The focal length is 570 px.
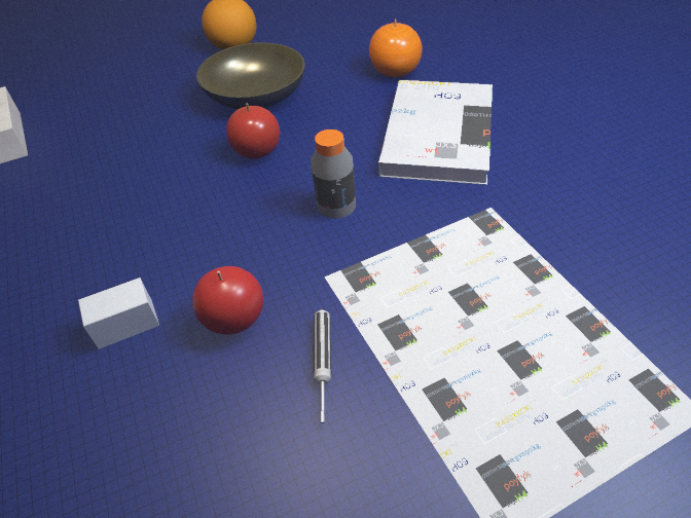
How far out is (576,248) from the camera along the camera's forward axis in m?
0.595

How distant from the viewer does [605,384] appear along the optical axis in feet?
1.590

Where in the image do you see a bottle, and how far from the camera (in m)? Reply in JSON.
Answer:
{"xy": [333, 175], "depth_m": 0.605}

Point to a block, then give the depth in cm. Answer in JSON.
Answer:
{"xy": [117, 312], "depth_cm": 53.1}

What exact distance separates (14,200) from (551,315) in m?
0.633

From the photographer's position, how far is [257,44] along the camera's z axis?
2.832 ft

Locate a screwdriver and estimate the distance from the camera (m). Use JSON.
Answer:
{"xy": [322, 354], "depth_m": 0.510}

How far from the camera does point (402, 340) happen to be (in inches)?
20.91

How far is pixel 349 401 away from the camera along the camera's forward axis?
19.41 inches

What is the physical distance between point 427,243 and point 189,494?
333 mm

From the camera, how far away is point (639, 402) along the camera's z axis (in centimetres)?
47.1

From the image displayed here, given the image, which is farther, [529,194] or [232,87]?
[232,87]

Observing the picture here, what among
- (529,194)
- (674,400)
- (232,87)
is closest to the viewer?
(674,400)

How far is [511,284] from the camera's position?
0.568 m

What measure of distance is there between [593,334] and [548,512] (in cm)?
17.5

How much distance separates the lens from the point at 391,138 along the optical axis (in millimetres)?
712

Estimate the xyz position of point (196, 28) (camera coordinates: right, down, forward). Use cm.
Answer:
(-25.6, -40.0, 100.4)

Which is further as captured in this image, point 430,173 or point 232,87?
point 232,87

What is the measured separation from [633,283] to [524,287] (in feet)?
0.355

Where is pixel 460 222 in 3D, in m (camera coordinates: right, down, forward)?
(0.128, -0.041, 0.633)
